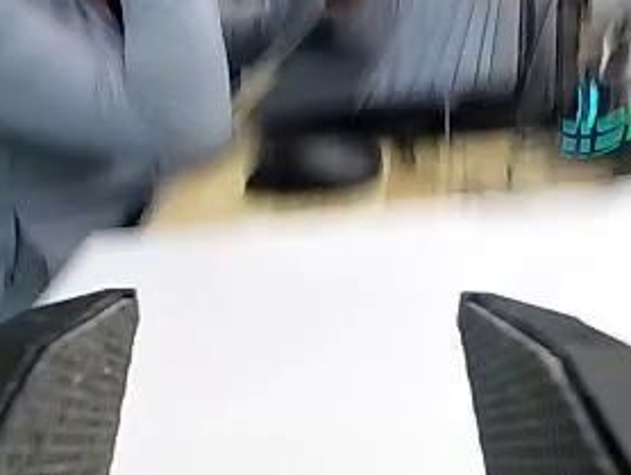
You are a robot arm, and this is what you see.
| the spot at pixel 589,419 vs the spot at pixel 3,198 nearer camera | the spot at pixel 589,419 |
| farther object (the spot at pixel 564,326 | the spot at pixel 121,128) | the spot at pixel 121,128 |
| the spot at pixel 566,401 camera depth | 0.065 m |
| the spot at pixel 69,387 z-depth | 0.074 m |
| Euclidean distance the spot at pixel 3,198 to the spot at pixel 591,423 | 0.793 m |
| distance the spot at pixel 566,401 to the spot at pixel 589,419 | 0.003 m |
